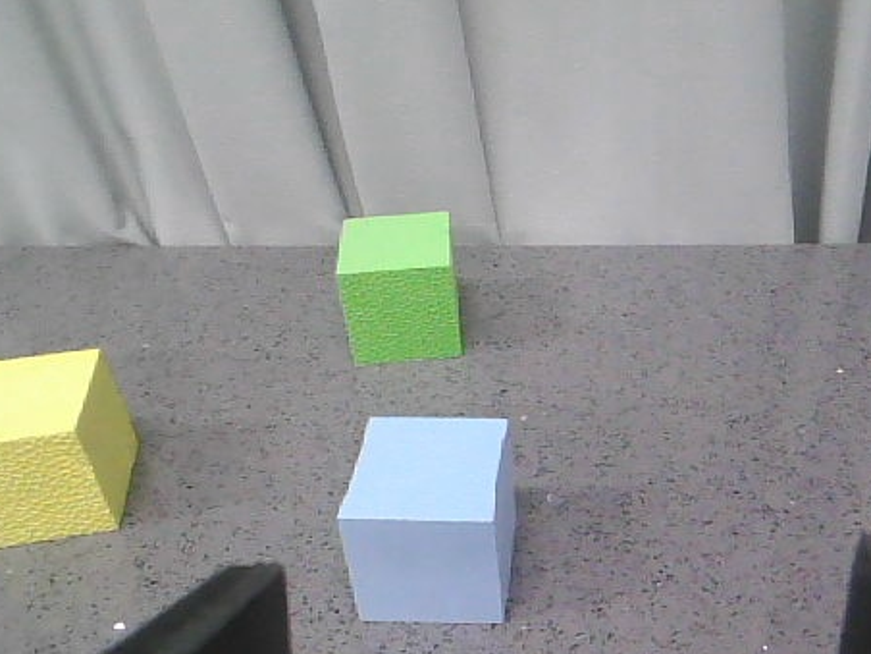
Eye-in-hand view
width across the green cube @ (394,261):
60 millimeters
far object the yellow cube @ (39,433) vs the green cube @ (394,261):
the green cube
measured depth of the blue block @ (428,510):
356 millimeters
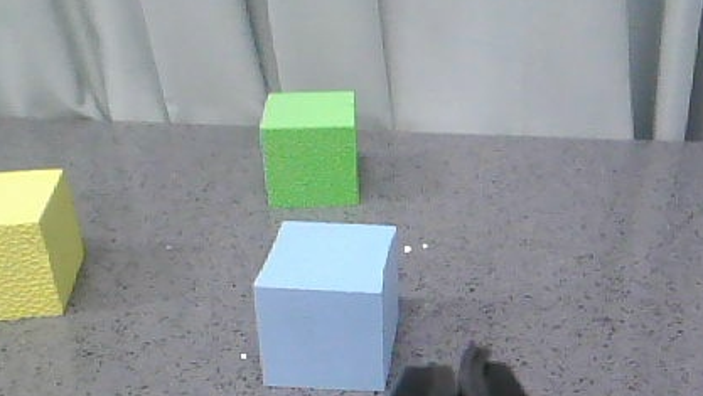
far object the green cube @ (307,128) vs the blue block @ (326,288):
the green cube
measured depth of the yellow cube @ (0,246):
430 millimeters
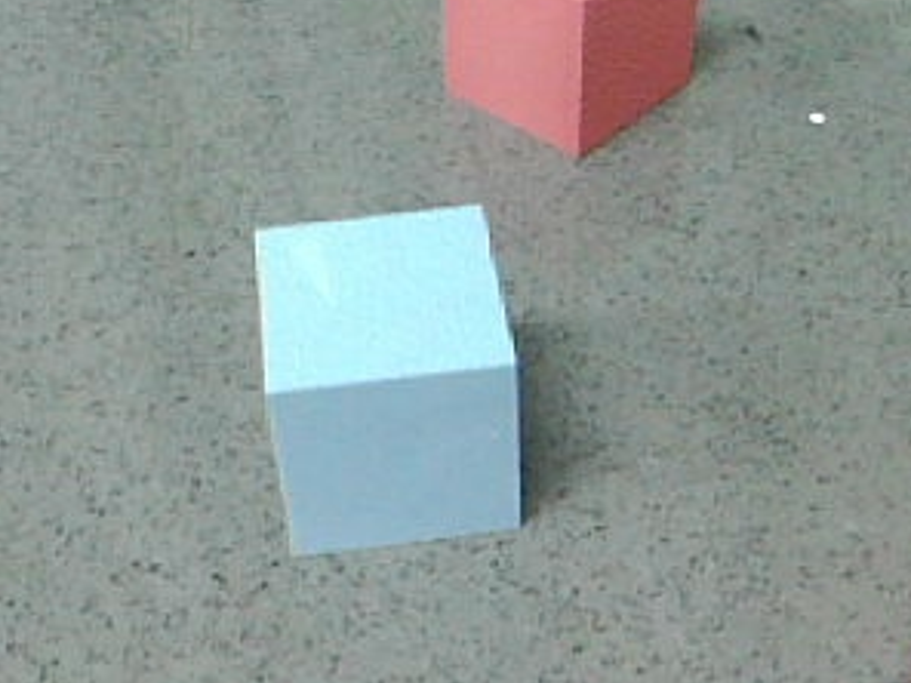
measured depth of the blue block @ (389,349):
358 millimeters
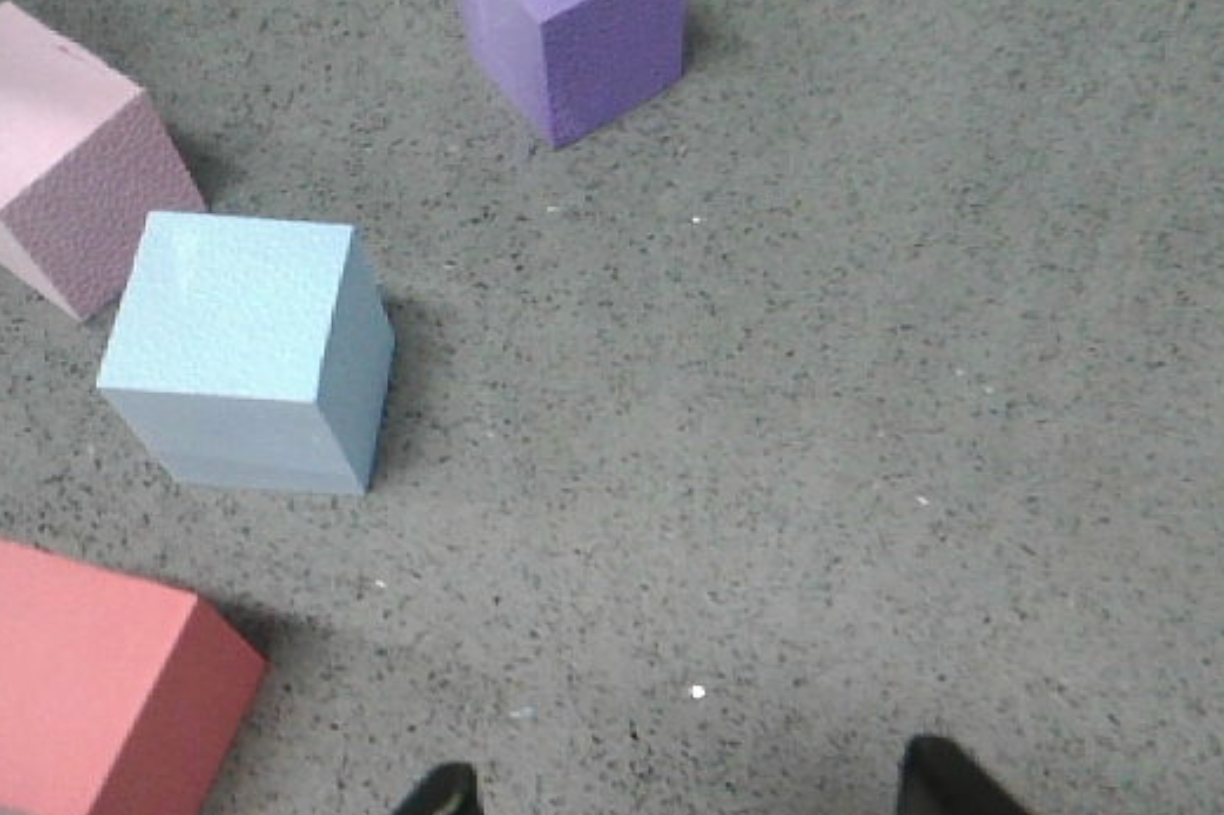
measured depth of the purple cube @ (576,55):
399 millimeters
